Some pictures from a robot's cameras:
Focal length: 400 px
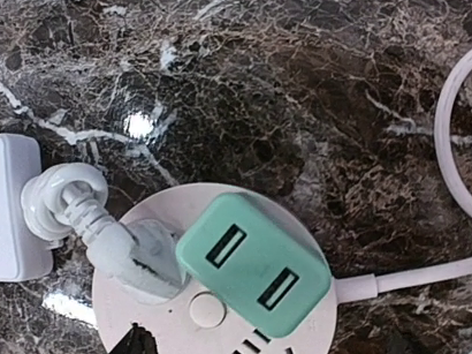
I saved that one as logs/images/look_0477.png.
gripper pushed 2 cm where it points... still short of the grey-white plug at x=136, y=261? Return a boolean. True
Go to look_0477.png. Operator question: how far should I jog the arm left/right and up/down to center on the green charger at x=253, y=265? 0.7 cm to the left, 1.7 cm up
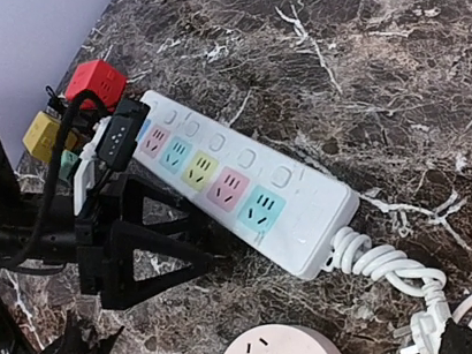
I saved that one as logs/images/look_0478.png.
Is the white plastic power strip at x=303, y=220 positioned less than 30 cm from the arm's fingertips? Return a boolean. True
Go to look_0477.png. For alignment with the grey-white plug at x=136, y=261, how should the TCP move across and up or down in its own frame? 4.9 cm to the left, 0.1 cm up
